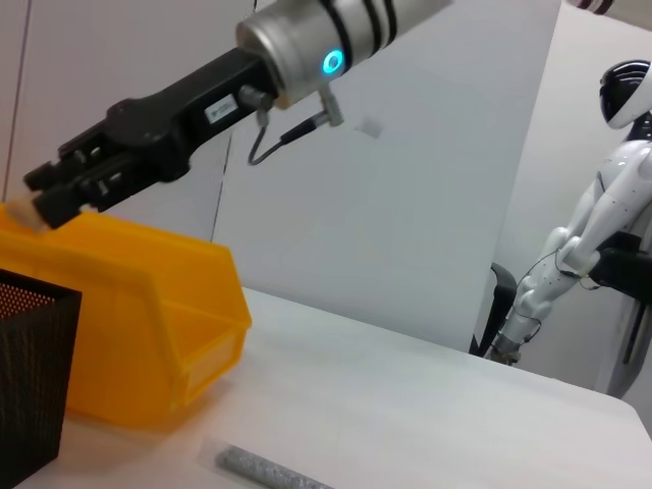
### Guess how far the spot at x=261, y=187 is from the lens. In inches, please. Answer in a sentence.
The distance from the camera to the spot at x=261, y=187 comes out to 35.5 inches.

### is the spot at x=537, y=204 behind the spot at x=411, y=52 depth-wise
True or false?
True

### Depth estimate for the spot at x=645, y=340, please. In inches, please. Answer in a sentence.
Seen from the camera, the spot at x=645, y=340 lies at a depth of 74.2 inches.

